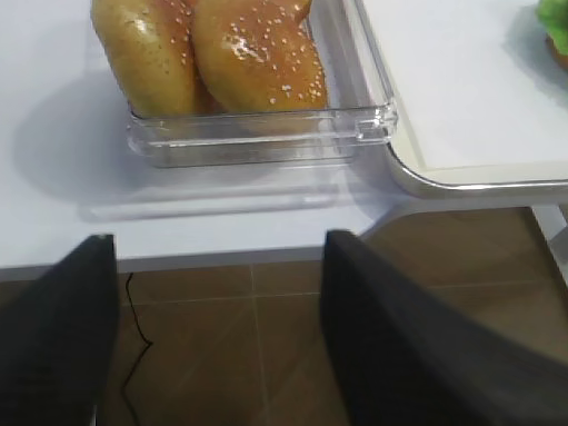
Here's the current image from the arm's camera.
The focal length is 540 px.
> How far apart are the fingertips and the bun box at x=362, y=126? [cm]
17.9
